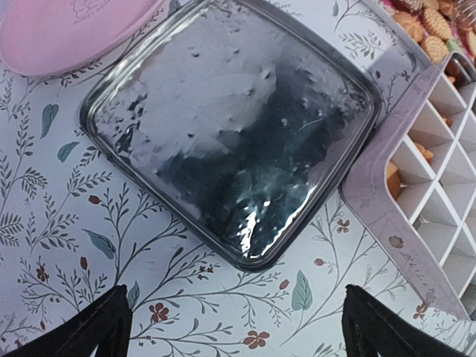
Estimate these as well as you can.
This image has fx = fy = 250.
I need to move sideways to line up with the pink plate at (50,37), and the move is 7.2 in left.
The gap from the gripper tips to the tin lid at (233,114) is around 5.1 in.
Projected onto the approach axis, the distance from the fingertips to the pink plate at (50,37) comes to 6.0 in.
